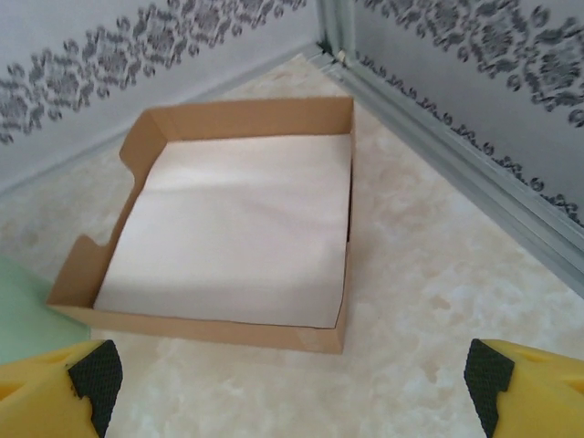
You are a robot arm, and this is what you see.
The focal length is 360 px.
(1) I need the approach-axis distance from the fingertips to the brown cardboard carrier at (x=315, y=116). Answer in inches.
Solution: The axial distance from the jaws to the brown cardboard carrier at (x=315, y=116) is 11 inches.
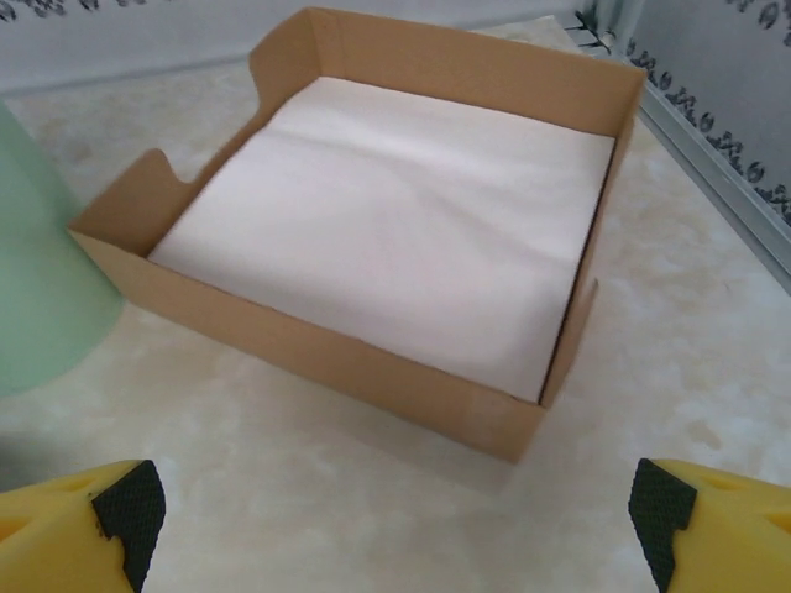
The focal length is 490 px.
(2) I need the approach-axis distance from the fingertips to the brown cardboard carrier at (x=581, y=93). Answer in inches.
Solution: The axial distance from the jaws to the brown cardboard carrier at (x=581, y=93) is 9 inches.
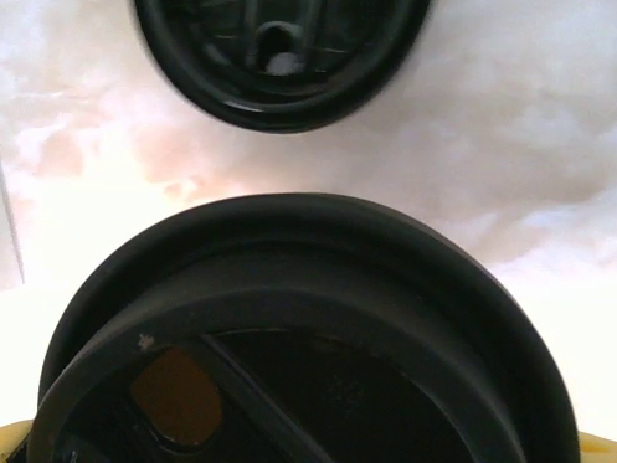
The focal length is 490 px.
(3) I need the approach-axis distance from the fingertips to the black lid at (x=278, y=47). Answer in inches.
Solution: The axial distance from the jaws to the black lid at (x=278, y=47) is 4 inches.
